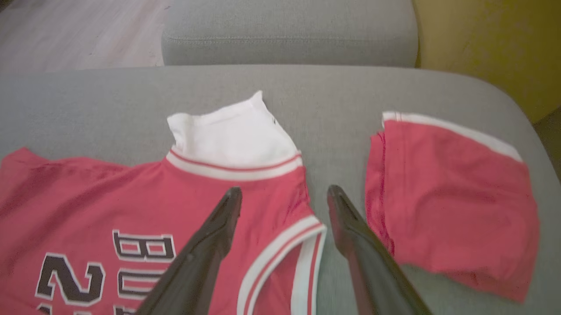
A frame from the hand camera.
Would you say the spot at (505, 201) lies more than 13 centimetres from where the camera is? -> yep
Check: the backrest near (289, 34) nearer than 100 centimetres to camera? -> yep
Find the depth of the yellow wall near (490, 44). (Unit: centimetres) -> Estimated at 33.6 centimetres.
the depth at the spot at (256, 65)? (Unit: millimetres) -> The spot at (256, 65) sits about 345 millimetres away.
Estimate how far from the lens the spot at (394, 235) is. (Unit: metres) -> Maybe 0.179 metres.
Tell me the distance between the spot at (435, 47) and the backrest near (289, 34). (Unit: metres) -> Estimated: 0.284 metres.
